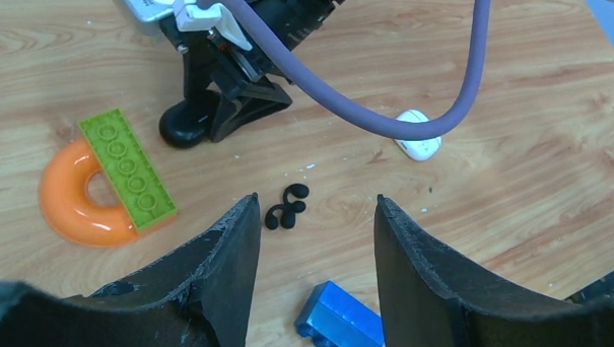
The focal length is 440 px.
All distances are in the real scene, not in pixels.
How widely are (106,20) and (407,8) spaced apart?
13.86 inches

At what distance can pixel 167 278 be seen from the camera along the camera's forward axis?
0.083 m

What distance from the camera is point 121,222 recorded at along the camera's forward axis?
1.103ft

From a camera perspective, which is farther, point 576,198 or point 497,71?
point 497,71

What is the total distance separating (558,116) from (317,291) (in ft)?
1.389

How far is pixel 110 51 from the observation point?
39.8 cm

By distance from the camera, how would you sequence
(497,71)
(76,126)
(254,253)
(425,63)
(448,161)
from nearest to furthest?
(254,253)
(76,126)
(448,161)
(425,63)
(497,71)

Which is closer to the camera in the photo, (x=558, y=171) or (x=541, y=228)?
(x=541, y=228)

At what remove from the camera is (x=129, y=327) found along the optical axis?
47mm

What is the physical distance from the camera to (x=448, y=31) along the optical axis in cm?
55.6

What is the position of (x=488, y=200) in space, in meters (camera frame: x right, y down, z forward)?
(0.200, 0.029, 0.477)

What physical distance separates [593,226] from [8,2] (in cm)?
65.6

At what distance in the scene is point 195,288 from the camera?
0.250ft

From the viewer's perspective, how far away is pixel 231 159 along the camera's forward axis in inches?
15.69

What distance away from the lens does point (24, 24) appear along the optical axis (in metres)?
0.381

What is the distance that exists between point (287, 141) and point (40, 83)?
21.7 cm

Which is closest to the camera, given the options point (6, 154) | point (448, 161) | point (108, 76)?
point (6, 154)

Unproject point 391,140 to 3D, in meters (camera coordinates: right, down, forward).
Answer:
(0.090, -0.035, 0.463)

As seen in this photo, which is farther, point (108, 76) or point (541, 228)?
point (541, 228)

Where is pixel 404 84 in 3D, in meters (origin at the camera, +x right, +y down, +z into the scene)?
(0.113, -0.103, 0.499)

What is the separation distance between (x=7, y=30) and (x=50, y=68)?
0.161 feet

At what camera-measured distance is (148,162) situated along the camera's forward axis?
1.130ft

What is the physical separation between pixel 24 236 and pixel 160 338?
0.332 metres
